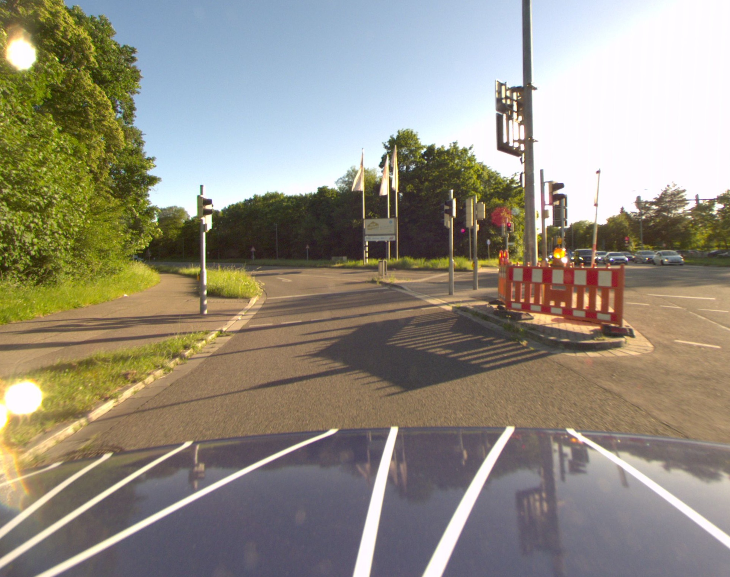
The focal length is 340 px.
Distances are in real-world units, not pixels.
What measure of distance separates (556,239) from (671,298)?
27.5 m

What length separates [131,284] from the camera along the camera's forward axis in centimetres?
1723

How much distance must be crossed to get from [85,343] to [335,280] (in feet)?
48.2

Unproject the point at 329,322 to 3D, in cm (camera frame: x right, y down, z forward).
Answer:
(-81, 81, 872)

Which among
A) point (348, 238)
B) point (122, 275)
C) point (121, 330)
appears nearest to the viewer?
point (121, 330)

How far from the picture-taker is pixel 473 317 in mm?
7774

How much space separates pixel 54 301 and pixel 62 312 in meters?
0.53

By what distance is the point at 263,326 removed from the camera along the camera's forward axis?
8.83m

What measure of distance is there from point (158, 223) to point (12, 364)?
28006 millimetres

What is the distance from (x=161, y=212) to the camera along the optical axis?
3060 cm

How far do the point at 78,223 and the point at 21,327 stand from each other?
5.26m

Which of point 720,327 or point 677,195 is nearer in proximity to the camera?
point 720,327

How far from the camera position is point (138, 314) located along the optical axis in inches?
419

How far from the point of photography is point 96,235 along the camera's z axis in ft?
51.1

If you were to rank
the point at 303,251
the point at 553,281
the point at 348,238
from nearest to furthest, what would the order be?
the point at 553,281
the point at 348,238
the point at 303,251

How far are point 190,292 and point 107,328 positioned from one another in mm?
8929

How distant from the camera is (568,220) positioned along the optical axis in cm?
3371

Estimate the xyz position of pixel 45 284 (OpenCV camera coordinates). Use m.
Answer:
(-10.99, -0.24, 13.10)

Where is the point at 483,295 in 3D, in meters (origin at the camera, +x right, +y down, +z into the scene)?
(4.34, 0.22, 12.01)

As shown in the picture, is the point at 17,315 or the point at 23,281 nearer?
the point at 17,315

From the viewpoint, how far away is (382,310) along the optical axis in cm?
989

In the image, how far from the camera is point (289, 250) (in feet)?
259

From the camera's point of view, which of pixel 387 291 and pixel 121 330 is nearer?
pixel 121 330
